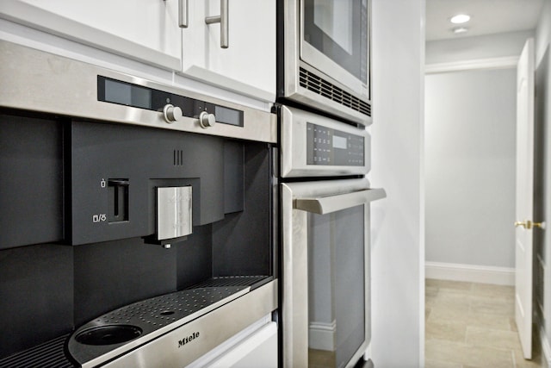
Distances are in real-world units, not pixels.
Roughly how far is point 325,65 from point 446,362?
243 centimetres

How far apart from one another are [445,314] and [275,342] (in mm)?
3222

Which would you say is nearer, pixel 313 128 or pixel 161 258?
pixel 161 258

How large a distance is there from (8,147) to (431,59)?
410cm

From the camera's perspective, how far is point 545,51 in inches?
118

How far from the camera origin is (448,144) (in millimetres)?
4840

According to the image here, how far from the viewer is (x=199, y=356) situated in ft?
2.36

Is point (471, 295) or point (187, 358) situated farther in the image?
point (471, 295)

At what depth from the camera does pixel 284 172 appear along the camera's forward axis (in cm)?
94

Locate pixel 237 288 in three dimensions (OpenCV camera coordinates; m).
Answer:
(-0.07, 0.20, 0.86)

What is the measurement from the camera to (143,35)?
587 mm

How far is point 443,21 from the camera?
11.7 feet

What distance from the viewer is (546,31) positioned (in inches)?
119

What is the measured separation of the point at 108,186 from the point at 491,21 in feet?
12.3

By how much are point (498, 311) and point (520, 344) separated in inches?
28.4

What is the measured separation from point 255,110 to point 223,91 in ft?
0.32

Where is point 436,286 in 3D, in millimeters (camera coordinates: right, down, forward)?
(1624, 1031, 4594)

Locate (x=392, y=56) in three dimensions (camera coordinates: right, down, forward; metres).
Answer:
(0.43, -0.47, 1.68)

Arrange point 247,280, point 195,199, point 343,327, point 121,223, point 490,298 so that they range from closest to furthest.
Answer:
point 121,223 < point 195,199 < point 247,280 < point 343,327 < point 490,298

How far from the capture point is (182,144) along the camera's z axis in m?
0.72

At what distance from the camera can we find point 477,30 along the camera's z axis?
3795 mm

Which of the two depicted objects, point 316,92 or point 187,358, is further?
point 316,92

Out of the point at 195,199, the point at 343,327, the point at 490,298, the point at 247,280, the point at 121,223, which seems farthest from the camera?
the point at 490,298
